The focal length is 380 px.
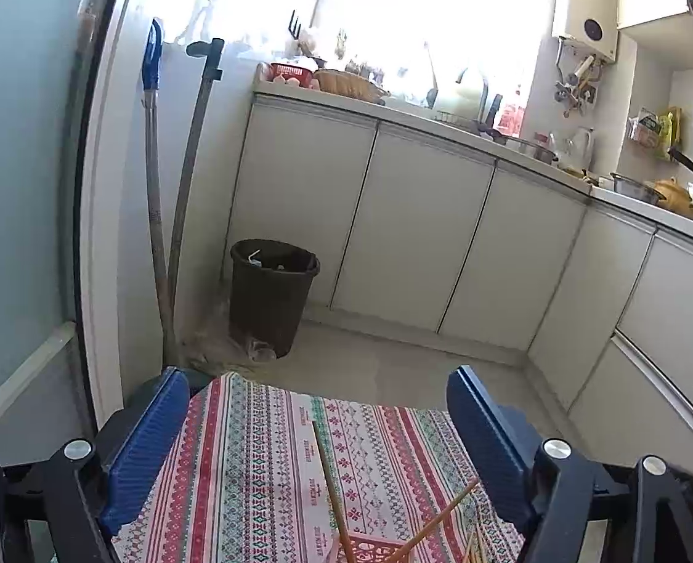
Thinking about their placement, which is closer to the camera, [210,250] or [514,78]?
[210,250]

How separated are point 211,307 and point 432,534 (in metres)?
0.927

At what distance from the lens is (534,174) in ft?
3.745

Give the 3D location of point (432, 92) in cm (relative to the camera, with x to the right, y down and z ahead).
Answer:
(40.4, -85.5, 154.6)

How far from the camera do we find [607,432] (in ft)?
2.711

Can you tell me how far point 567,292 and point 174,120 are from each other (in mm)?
1325

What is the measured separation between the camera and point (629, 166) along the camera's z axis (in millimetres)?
1306

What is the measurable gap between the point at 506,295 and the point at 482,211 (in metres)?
0.332

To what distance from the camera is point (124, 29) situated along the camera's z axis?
236 mm

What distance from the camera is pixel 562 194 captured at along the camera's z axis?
3.809 feet

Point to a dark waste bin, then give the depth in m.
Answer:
[273, 294], 1.007 m

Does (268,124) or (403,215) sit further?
(403,215)

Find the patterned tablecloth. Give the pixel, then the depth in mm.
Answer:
[247,494], 404 mm

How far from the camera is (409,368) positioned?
1.270 meters

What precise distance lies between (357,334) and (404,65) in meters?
1.235

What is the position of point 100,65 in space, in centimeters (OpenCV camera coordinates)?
(-20.1, -17.9, 22.7)

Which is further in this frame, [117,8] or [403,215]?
[403,215]

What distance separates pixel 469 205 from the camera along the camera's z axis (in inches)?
46.78

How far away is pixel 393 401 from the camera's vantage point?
108.3 centimetres
